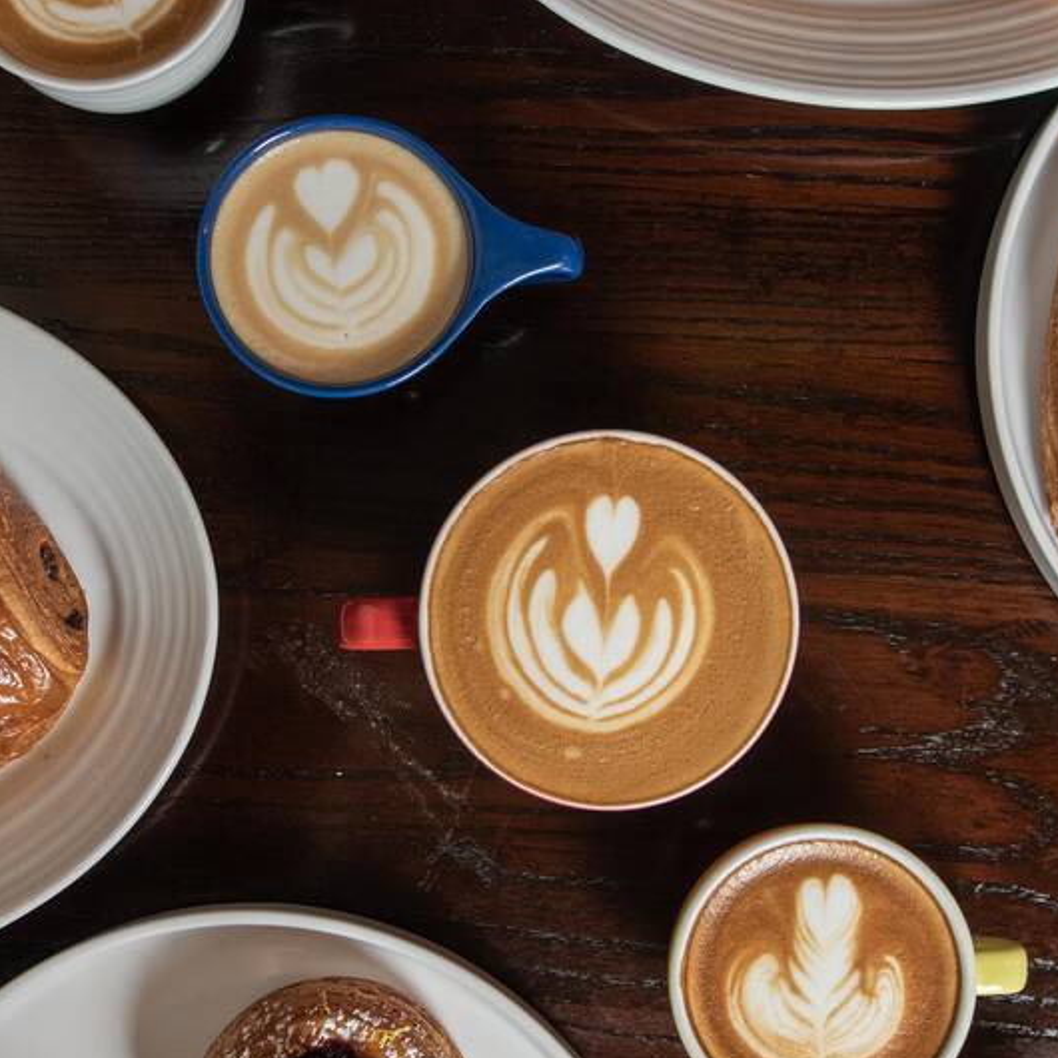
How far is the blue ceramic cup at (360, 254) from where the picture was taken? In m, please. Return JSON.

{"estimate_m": 0.529}

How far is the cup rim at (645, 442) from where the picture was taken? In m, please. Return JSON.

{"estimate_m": 0.513}

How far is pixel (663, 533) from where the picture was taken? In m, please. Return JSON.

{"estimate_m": 0.512}

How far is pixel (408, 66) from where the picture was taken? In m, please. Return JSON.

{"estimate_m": 0.558}

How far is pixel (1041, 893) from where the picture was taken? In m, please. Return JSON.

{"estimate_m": 0.541}

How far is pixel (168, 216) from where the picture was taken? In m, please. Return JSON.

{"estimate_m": 0.555}

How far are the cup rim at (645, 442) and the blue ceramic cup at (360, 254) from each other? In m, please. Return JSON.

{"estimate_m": 0.097}

